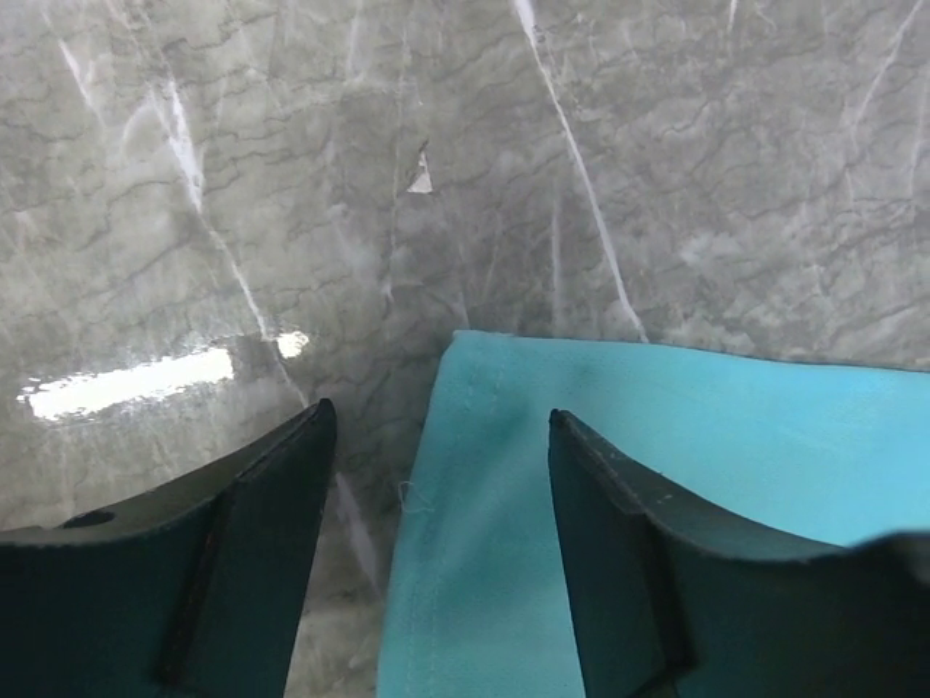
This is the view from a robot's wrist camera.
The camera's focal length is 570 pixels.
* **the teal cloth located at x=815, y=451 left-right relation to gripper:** Right
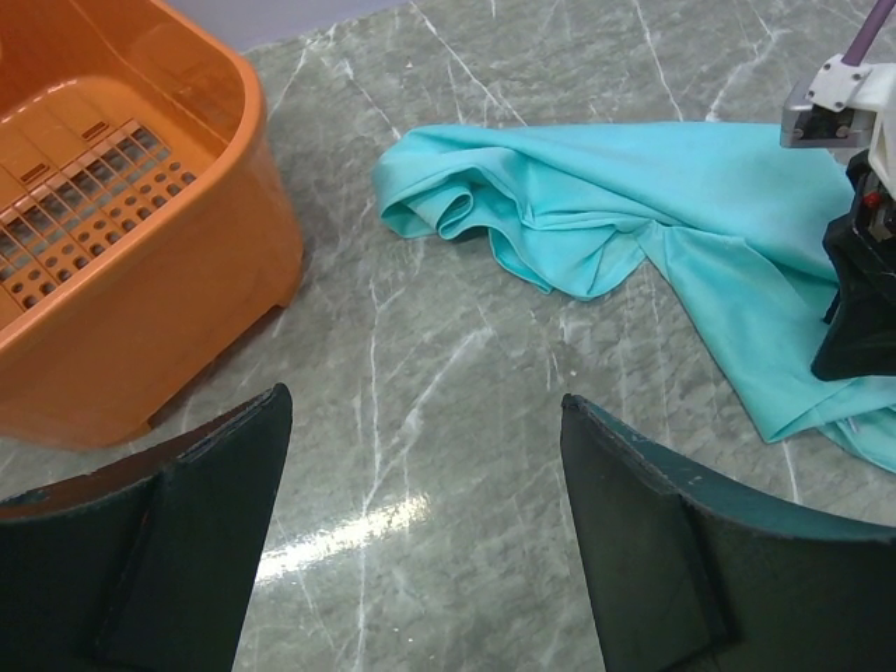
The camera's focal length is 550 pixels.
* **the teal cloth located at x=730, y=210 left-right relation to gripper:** Right
